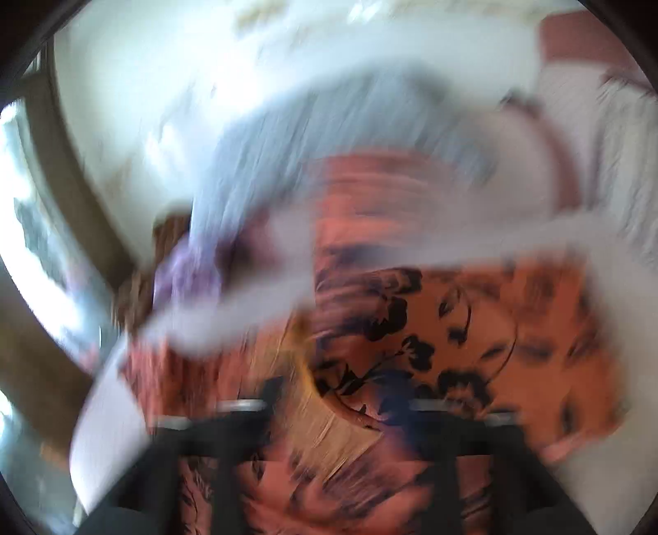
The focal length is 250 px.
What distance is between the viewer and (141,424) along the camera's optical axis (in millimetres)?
297

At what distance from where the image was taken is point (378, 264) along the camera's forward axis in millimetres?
365

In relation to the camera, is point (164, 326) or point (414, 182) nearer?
point (414, 182)

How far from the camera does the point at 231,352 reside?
1.225ft

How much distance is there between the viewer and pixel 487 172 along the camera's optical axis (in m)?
0.289

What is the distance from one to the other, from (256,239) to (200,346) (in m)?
0.232

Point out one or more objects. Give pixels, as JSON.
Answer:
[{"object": "lace", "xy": [329, 431]}, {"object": "garment", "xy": [452, 321]}]

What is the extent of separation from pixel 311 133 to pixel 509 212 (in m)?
0.318

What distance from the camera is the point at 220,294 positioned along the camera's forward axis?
20.75 inches

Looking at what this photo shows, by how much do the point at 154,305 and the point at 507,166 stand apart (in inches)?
31.87

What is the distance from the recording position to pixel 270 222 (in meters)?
0.440

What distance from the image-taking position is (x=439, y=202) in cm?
33.3

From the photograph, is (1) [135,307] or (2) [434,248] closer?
(2) [434,248]

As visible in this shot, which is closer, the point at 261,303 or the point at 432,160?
the point at 432,160

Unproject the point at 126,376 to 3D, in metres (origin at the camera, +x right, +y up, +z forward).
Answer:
(-0.480, -0.214, 0.416)

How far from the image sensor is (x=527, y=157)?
0.261 meters

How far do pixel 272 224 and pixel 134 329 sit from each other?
51.2 centimetres

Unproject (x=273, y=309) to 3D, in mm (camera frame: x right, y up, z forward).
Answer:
(-101, -42, 425)
